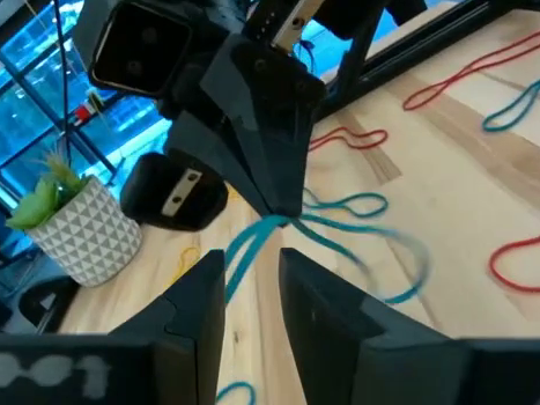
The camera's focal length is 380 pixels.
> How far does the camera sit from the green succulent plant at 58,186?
About 54.0cm.
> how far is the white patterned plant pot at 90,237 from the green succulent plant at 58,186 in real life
About 8.7cm.
